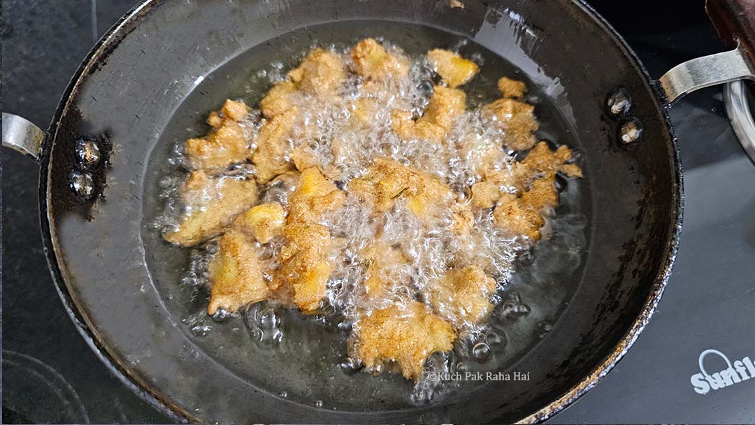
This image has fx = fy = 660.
(1) depth of the spot at pixel (177, 0)
I need it in mm. Return JSON.
Solution: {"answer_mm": 319}
(2) How far is the spot at pixel (335, 262) away from the batter-coated fritter seen at (308, 241) in mm? Return JSON.
Solution: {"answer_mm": 17}
(3) Looking at this photo, what's the depth of the batter-coated fritter seen at (308, 241) in mm? Return JSON.
Solution: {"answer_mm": 289}
(4) Estimate depth: the spot at pixel (335, 262). I need it in mm. Return JSON.
Solution: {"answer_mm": 297}
(5) Tell me the distance from the viewpoint to the spot at pixel (349, 109). I need it in mm. Return JSON.
Solution: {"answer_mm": 325}
(6) Estimate the distance between the camera and the spot at pixel (552, 30). I need it in mm. Return JSON.
Solution: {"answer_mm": 325}
